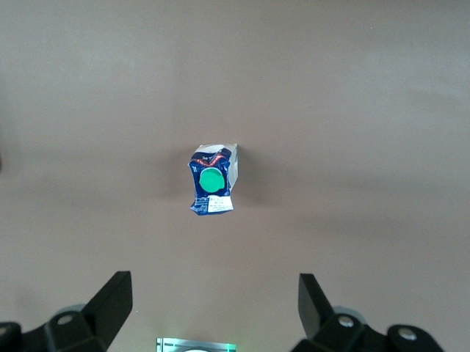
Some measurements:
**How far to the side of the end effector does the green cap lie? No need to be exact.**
2cm left.

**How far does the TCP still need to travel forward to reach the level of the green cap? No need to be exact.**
Roughly 23cm.

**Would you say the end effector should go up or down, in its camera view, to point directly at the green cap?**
Up.

